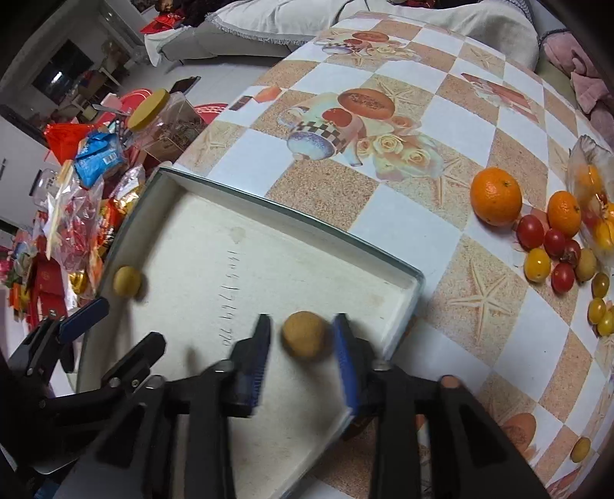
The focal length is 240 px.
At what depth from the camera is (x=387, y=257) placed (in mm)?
106

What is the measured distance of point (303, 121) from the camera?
178mm

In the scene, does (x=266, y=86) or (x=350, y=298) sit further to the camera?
(x=266, y=86)

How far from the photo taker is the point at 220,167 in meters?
0.187

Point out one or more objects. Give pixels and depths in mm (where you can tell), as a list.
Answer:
- clear plastic bag (591, 192)
- small tan round fruit (127, 281): 156 mm
- shallow white box (246, 246): 156 mm
- table (403, 127): 154 mm

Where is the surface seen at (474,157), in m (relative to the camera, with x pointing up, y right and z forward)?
(0.082, 0.135, 0.134)

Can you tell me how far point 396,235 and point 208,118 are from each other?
60.7 cm

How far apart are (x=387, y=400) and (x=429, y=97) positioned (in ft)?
0.775

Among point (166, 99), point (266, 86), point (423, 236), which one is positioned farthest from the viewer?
point (166, 99)

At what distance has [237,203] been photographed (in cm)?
15.2

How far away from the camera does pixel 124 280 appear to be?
0.508 ft

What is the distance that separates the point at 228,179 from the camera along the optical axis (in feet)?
0.592

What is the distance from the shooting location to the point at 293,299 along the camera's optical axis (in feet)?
0.458

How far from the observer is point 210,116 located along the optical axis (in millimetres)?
510

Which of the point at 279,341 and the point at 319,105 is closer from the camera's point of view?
the point at 279,341

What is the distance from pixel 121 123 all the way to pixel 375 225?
28.42 inches

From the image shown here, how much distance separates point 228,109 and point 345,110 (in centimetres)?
13.0

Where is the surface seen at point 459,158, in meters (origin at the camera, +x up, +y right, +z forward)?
(0.079, 0.120, 0.137)
